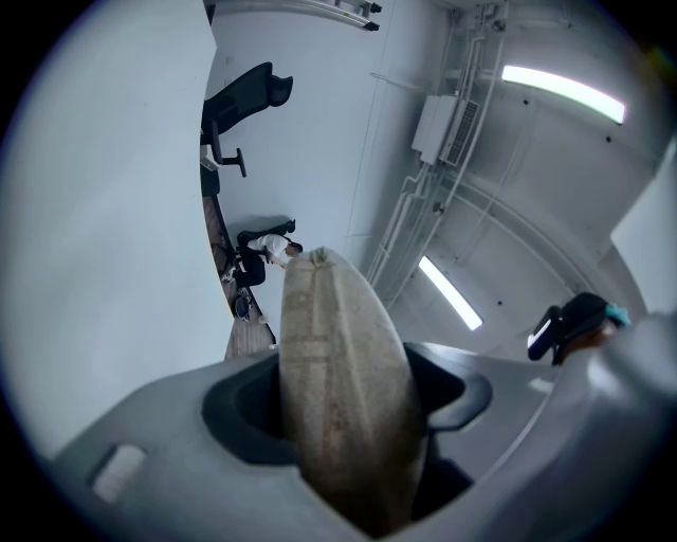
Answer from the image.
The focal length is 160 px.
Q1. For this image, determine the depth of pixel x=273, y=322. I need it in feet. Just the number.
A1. 12.1

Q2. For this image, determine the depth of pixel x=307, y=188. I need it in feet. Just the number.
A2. 6.7

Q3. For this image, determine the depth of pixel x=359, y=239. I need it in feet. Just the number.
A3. 10.0

